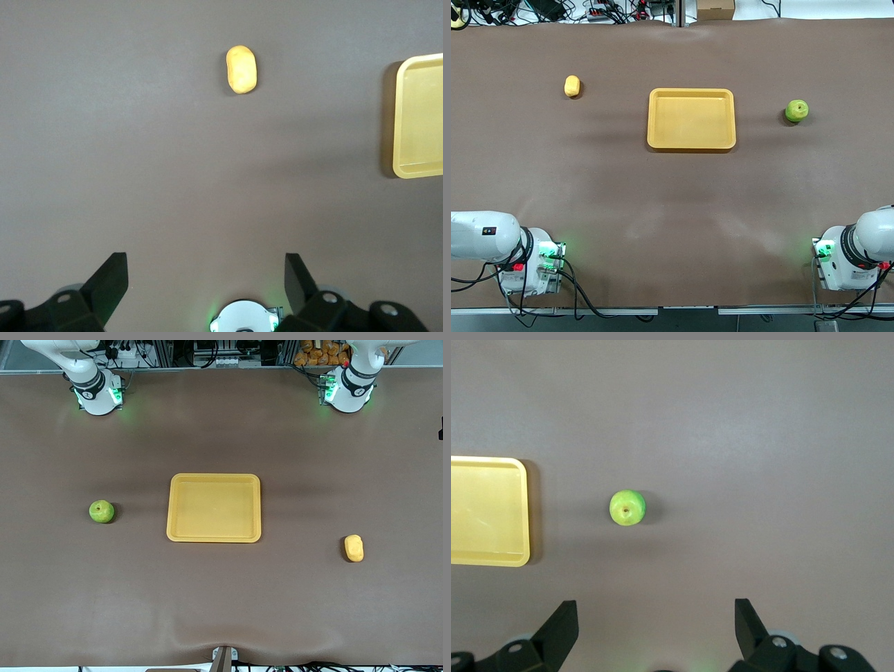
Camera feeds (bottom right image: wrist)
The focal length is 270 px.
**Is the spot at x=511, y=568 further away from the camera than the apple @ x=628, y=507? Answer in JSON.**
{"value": true}

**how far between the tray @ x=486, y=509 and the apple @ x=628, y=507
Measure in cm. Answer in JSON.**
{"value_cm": 38}

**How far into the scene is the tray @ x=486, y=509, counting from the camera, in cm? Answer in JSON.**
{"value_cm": 66}

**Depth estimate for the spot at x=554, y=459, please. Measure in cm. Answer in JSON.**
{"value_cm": 64}

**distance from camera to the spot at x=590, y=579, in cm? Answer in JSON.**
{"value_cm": 68}

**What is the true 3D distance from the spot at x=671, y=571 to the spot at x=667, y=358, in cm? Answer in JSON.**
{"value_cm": 50}

